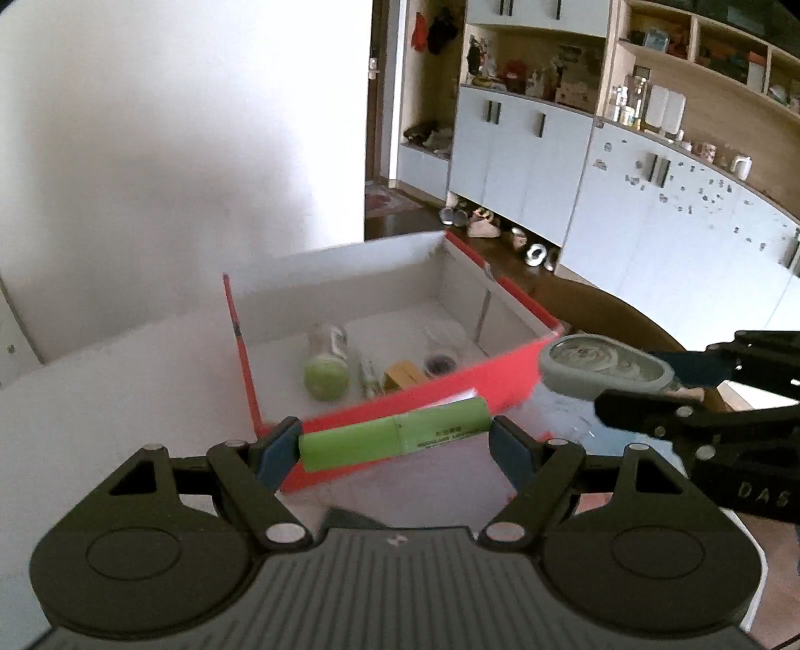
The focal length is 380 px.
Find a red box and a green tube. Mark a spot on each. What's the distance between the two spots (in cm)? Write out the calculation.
Red box: pixel (384, 287), depth ≈ 45.2 cm
Green tube: pixel (420, 429), depth ≈ 13.3 cm
Difference in the image plane ≈ 9.2 cm
Depth difference = 45.2 - 13.3 = 31.9 cm
Straight-line distance = √(difference in the image plane² + depth difference²) = √(9.2² + 31.9²) = 33.2 cm
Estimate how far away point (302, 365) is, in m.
0.398
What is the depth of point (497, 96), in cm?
178.9
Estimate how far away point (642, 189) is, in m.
1.364
